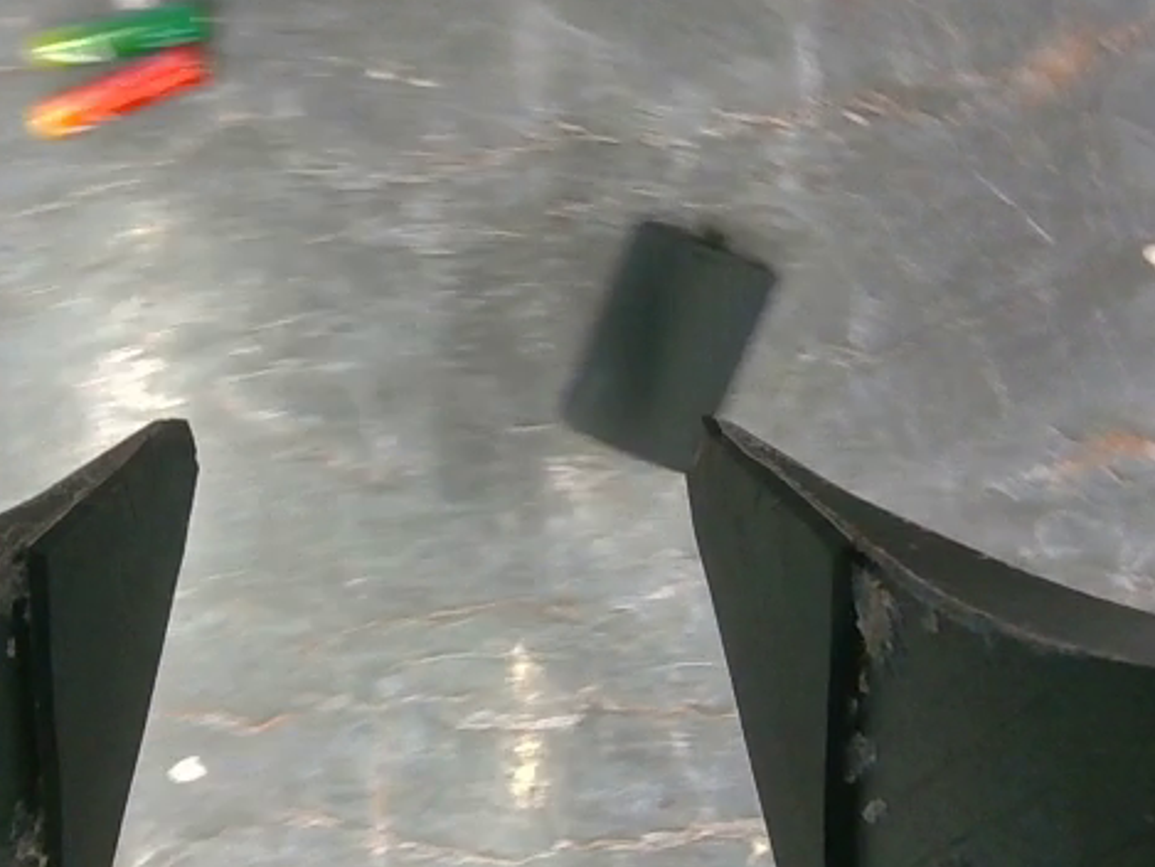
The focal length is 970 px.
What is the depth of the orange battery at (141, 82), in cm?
24.0
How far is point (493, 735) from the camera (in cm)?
25.9
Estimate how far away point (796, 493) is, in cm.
11.1
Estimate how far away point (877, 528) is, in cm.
10.0
